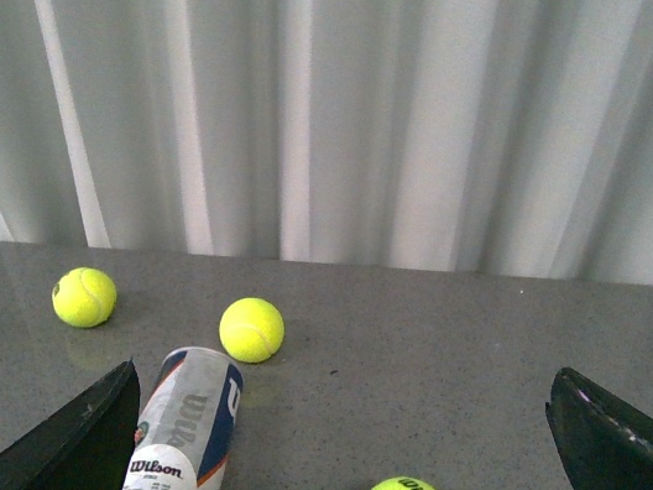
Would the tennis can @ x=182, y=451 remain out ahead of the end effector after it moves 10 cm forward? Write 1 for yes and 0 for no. 1
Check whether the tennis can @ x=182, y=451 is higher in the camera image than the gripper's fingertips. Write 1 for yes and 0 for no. 0.
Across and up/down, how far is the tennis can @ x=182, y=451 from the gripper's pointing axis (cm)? It's 8.8 cm left and 21.3 cm down in the gripper's frame.
